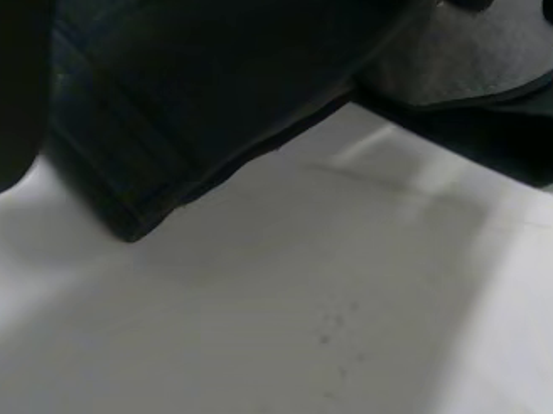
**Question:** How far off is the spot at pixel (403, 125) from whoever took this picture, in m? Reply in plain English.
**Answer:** Estimated at 0.213m.

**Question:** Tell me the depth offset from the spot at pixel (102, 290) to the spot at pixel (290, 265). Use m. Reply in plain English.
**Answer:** Around 0.022m deeper.

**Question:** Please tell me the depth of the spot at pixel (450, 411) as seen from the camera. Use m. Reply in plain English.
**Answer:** It's roughly 0.134m from the lens.

